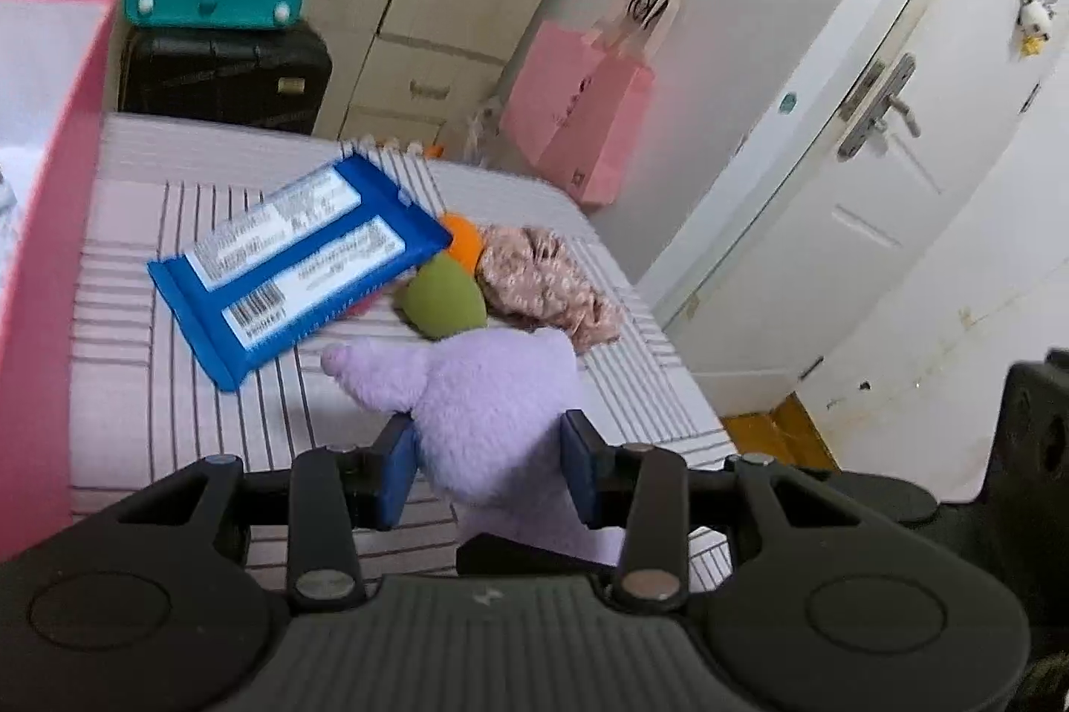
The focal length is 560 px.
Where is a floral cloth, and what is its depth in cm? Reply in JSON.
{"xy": [552, 283], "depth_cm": 32.1}
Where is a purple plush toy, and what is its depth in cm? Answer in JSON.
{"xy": [492, 410], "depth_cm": 14.6}
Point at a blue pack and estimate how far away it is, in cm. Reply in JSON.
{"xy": [299, 266], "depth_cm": 25.2}
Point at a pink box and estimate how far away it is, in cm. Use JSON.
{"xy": [54, 253], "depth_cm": 15.1}
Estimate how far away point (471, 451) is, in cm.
14.2
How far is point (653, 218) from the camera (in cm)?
90.7
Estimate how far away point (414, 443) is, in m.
0.144
